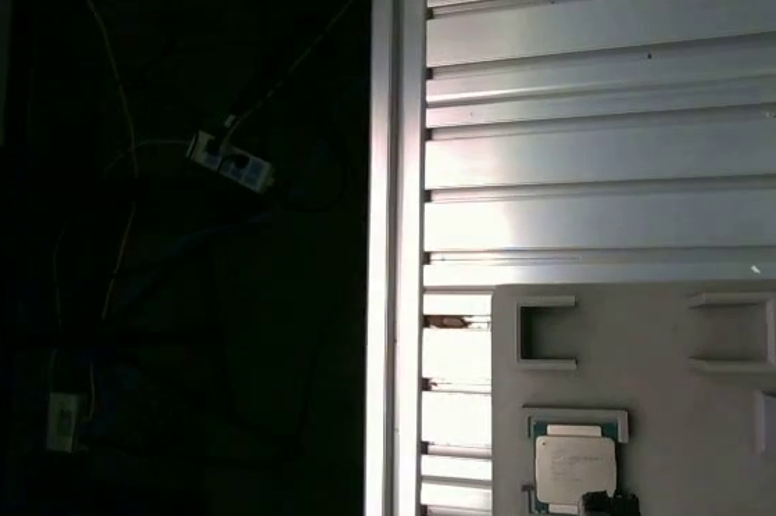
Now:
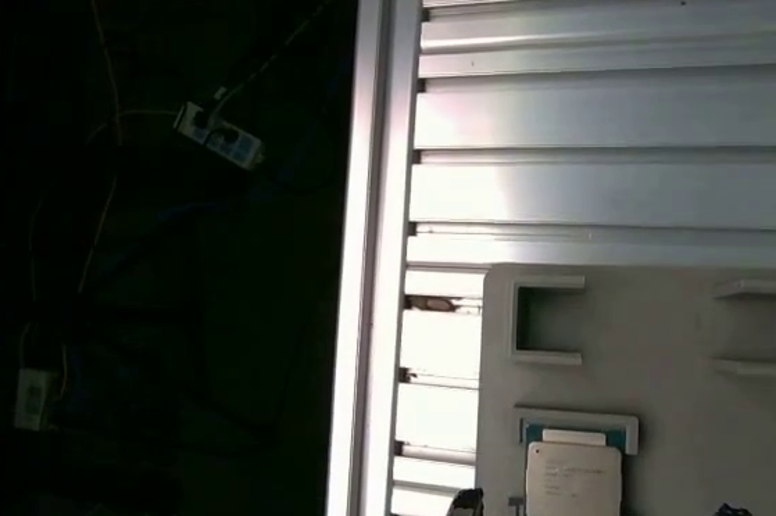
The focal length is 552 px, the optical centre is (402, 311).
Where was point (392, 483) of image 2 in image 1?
[420, 478]
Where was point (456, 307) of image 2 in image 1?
[468, 323]
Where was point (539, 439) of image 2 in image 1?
[544, 433]
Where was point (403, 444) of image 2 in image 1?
[428, 444]
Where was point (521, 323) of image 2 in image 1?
[524, 336]
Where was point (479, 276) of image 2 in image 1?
[487, 297]
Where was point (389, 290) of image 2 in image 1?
[409, 312]
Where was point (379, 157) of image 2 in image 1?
[396, 197]
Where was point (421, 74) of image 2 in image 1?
[428, 124]
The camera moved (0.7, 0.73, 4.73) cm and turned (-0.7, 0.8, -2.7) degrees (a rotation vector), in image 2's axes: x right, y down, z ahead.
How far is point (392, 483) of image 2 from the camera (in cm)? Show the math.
Same point in image 1: (420, 478)
Lens distortion: small
With the camera's turn undone = (420, 478) rotated by (0.7, -0.8, 2.7) degrees = (405, 471)
Disparity in x = 405 - 392 = 13 px
Pixels from centre = 405 - 402 = 3 px
Depth = (focal length * move right - pixels from centre * move ahead) / disparity = (552 * 0.7 - 3 * 4.73) / 13 = (386.4 - 14.19) / 13 = 372.21 / 13 = 28.6 cm
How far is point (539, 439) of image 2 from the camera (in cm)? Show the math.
Same point in image 1: (544, 433)
Lens distortion: small
With the camera's turn undone = (544, 433) rotated by (0.7, -0.8, 2.7) degrees = (530, 432)
Disparity in x = 530 - 539 = -9 px, too small to triangulate
Depth ≈ 26.0 cm
